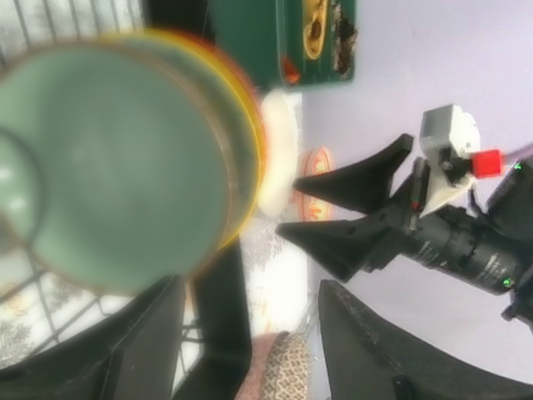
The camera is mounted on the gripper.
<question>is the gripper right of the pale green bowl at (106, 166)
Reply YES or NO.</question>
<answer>YES</answer>
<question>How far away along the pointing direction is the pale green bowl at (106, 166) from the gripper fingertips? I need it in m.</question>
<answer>roughly 0.081 meters</answer>
